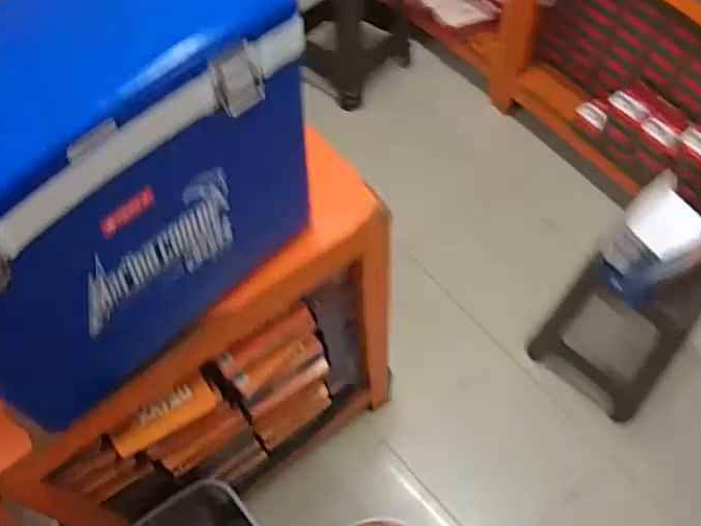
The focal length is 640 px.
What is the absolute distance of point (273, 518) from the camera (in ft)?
4.658

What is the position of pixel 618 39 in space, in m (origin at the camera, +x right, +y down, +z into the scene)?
(0.800, -0.681, 1.740)

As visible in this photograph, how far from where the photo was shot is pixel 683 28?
1.564 metres

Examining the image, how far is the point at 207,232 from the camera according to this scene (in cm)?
71.8

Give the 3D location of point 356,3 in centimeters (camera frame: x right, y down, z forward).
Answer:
(0.3, -82.1, 192.6)

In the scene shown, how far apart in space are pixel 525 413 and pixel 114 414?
110.6 cm

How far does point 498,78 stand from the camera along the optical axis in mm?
2045

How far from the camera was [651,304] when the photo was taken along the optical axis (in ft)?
4.016

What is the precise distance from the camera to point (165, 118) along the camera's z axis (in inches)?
22.08

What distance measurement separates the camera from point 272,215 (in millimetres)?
799

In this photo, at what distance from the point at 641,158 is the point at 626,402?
68.0 cm

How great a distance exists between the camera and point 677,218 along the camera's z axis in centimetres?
120.2

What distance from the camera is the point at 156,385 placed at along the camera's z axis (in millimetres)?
877

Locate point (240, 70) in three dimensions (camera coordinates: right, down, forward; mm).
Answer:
(-107, -180, 584)
